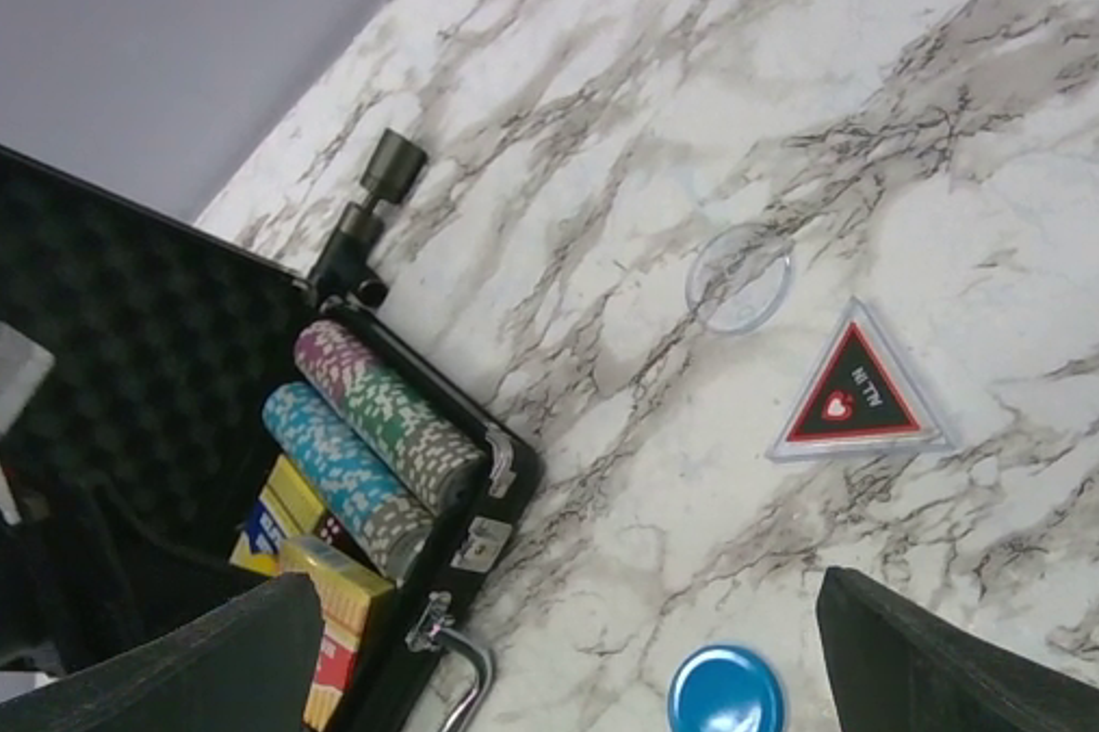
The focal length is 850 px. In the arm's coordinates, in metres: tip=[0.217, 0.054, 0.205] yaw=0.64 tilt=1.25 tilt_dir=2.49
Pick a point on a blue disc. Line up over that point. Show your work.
Blue disc: pixel (722, 694)
Spot straight below the gripper: (937, 655)
Gap right in the image ≈ -0.084 m
Gap up in the image ≈ -0.011 m
Image right, in the arm's axes = (cos(yaw), sin(yaw)) = (cos(0.64), sin(0.64)) = (0.802, 0.597)
Image up, in the arm's axes = (-sin(yaw), cos(yaw)) = (-0.597, 0.802)
Move = gap right * image right + gap up * image up = -0.084 * (0.802, 0.597) + (-0.011) * (-0.597, 0.802) = (-0.061, -0.059) m
Target = tip + move = (0.217, 0.054) + (-0.061, -0.059) = (0.156, -0.005) m
Length of the move = sqrt((-0.061)^2 + (-0.059)^2) = 0.085 m
Already lined up (within 0.02 m)? 0.085 >= 0.02, so no
